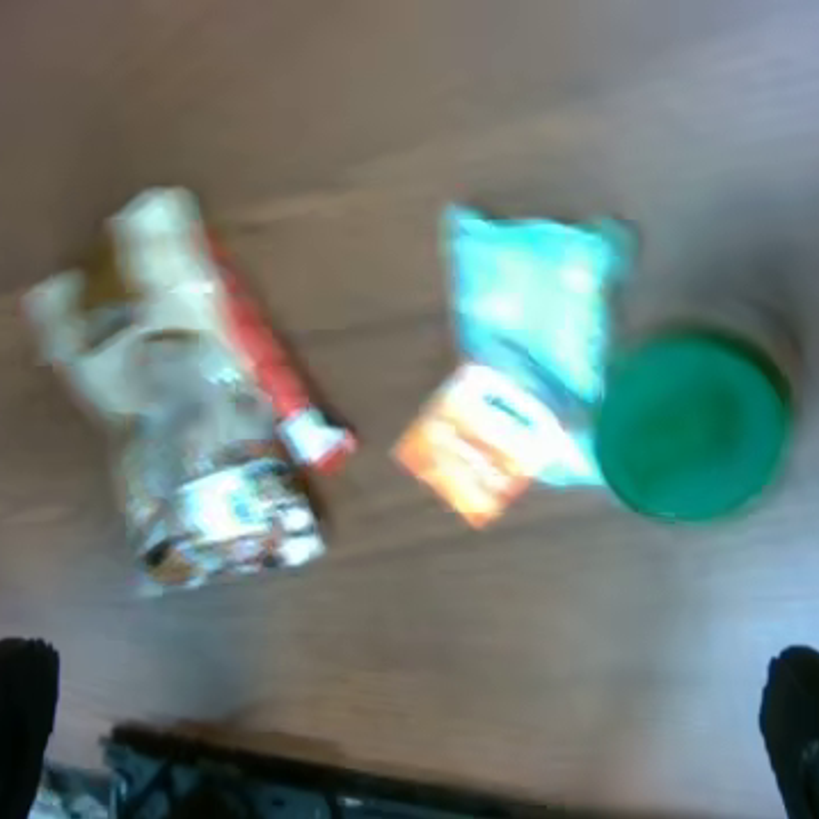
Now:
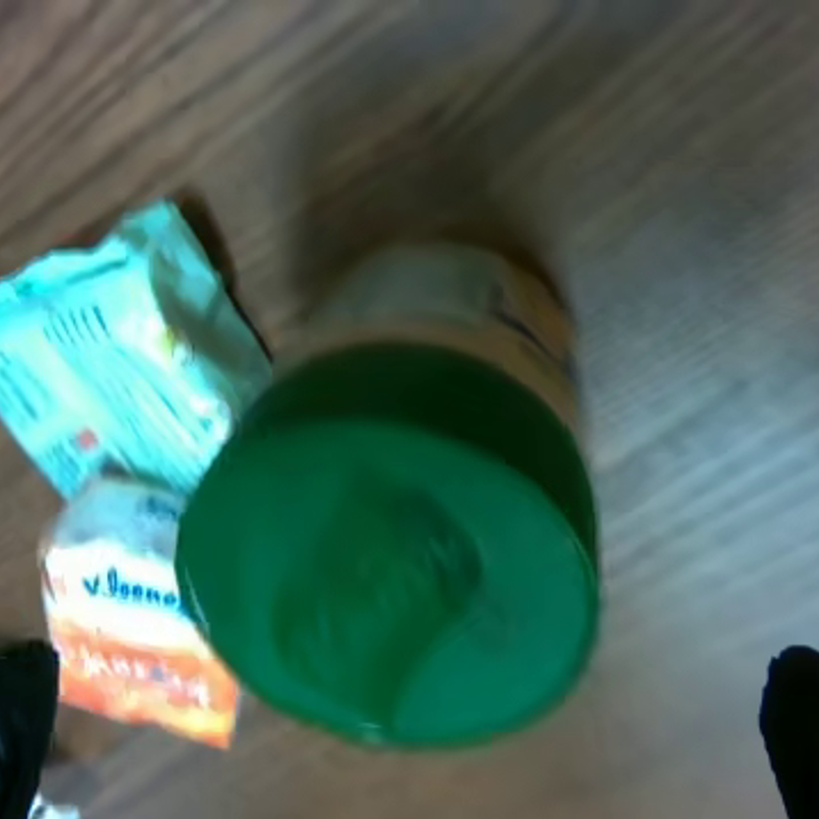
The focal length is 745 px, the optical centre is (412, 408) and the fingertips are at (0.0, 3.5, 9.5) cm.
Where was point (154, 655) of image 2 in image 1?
[487, 447]
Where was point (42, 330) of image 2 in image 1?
[525, 257]
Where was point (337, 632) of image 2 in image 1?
[650, 440]
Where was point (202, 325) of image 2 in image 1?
[615, 293]
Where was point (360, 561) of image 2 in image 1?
[684, 414]
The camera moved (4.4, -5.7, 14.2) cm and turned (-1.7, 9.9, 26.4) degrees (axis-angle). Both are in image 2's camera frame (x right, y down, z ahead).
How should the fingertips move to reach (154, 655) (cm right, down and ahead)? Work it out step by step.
Same point in image 1: (487, 447)
Lens distortion: small
Without the rotation = (487, 447) rotated by (1.7, -9.9, -26.4) degrees = (367, 417)
Shift in y = 417 − 655 = -238 px
Pixels from centre = 417 − 408 = 9 px
Depth = (focal length × move down − pixels from centre × move ahead) / shift = (745 × (-5.7) − 9 × 14.2) / (-238) = (-4246.5 − 127.8) / (-238) = -4374.3 / (-238) = 18.4 cm
Right of the camera = (x − centre x) × depth / focal length = (154 − 412) × 18.4 / 745 = -6.4 cm
Down from the camera = (y − centre y) × depth / focal length = (655 − 408) × 18.4 / 745 = 6.1 cm
Offset = (right, down, depth) − fingertips = (-6.4, 6.1, 18.4) − (0.0, 3.5, 9.5) = (-6.4, 2.6, 8.9) cm
Would the fingertips close on that exact spot? no
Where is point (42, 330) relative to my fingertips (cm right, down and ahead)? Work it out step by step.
Same point in image 1: (525, 257)
Lens distortion: small
Without the rotation = (525, 257) rotated by (1.7, -9.9, -26.4) degrees = (316, 230)
Shift in x = 316 − 42 = 274 px
Pixels from centre = 316 − 412 = -96 px
Depth = (focal length × move right − pixels from centre × move ahead) / shift = (745 × 4.4 − (-96) × 14.2) / 274 = (3278 − (-1363.2)) / 274 = 4641.2 / 274 = 16.9 cm
Right of the camera = (x − centre x) × depth / focal length = (42 − 412) × 16.9 / 745 = -8.4 cm
Down from the camera = (y − centre y) × depth / focal length = (330 − 408) × 16.9 / 745 = -1.8 cm
Offset = (right, down, depth) − fingertips = (-8.4, -1.8, 16.9) − (0.0, 3.5, 9.5) = (-8.4, -5.3, 7.4) cm
Would the fingertips close on that exact spot? no
